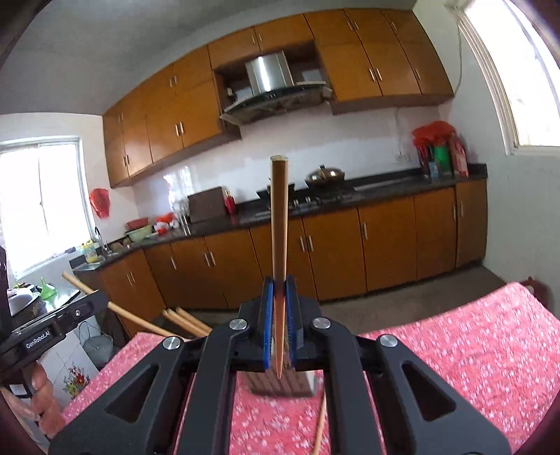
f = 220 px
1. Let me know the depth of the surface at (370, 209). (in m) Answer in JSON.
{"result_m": 1.35}
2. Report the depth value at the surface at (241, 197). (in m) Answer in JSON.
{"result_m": 2.09}
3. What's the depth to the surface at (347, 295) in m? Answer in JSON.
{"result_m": 1.55}
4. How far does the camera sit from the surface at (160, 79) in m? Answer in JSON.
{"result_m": 1.55}
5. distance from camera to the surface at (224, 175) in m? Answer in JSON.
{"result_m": 2.07}
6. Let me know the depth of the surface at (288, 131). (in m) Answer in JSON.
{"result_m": 1.86}
